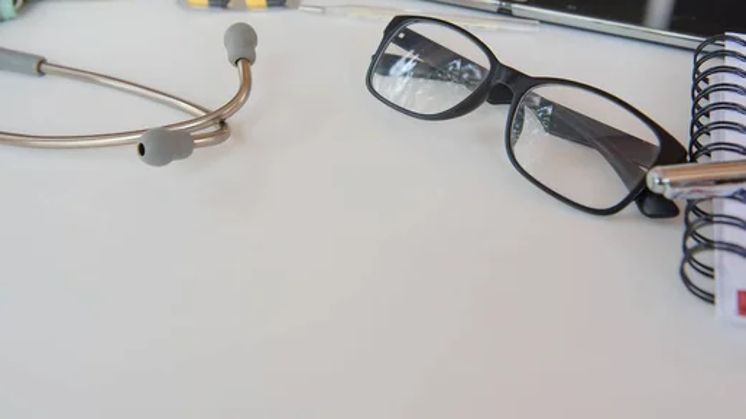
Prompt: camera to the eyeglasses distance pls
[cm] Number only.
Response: 46.0

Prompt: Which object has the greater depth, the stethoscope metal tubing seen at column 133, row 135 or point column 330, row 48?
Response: point column 330, row 48

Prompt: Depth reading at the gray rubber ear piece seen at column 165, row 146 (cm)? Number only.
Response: 43.0

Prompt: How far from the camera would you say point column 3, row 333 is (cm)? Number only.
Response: 39.9

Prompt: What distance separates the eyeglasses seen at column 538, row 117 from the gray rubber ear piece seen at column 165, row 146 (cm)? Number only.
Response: 14.9

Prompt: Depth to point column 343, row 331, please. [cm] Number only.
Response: 39.5

